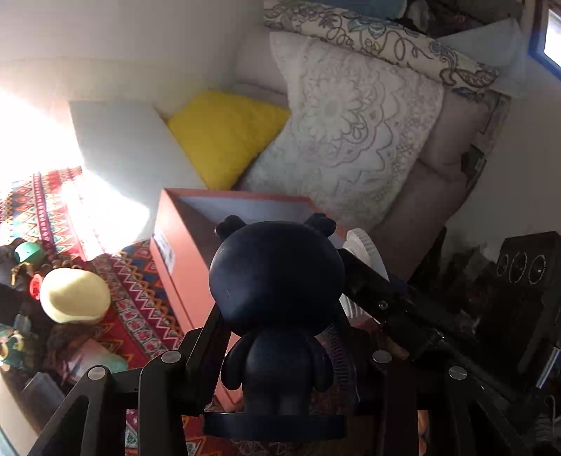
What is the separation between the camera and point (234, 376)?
7.9 centimetres

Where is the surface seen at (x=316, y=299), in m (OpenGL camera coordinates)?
(0.015, -0.028, -0.089)

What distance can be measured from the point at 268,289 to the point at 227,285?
0.061 feet

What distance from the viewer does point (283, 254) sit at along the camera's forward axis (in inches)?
3.47

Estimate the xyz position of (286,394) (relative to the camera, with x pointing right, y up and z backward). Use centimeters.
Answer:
(0.3, -6.0, -6.7)

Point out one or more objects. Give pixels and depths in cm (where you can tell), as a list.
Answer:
- yellow cushion [224,133]
- dark bear figurine [277,281]: 8.6 cm
- lace pillow [351,133]
- white board [126,144]
- open orange box [182,253]
- lid [365,246]

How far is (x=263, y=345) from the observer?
7.9 centimetres

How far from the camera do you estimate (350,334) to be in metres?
0.086

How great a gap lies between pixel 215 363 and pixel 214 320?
0.021 m

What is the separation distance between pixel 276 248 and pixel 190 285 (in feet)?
0.680

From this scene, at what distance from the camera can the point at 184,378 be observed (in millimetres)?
64

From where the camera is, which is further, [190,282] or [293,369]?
[190,282]

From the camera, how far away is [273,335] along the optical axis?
8.2 centimetres

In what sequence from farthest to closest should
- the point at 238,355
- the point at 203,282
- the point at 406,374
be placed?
the point at 203,282 → the point at 238,355 → the point at 406,374

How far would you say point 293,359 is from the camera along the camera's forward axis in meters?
0.075

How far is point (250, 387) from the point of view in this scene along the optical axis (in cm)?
7.1

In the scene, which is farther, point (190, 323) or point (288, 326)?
point (190, 323)

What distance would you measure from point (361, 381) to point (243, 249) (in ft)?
0.226
